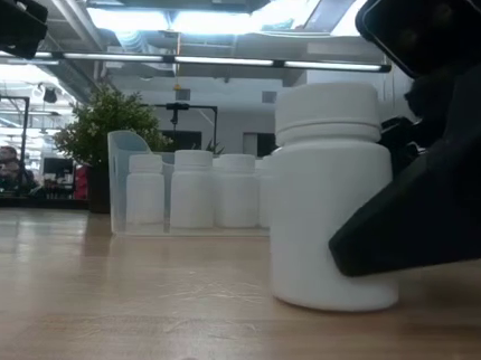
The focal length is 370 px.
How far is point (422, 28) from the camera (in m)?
0.153
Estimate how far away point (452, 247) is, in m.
0.104
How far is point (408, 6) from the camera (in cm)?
15.0
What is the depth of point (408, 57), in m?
0.168
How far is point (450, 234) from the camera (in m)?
0.104
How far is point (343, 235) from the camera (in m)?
0.107
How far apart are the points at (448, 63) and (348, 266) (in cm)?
10.8
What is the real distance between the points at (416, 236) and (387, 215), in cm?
1.0
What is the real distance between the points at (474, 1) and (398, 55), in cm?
4.2
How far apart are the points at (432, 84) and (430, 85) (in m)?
0.001
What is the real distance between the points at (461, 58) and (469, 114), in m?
0.053
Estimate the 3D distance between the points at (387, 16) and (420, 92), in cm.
4.1
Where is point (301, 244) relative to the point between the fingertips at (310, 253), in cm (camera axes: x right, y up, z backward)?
0.1, -0.1, -1.7
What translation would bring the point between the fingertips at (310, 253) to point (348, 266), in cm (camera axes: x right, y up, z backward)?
0.6, 0.1, 1.9
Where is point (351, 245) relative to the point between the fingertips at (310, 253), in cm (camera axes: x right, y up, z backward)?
0.7, 0.7, 1.9
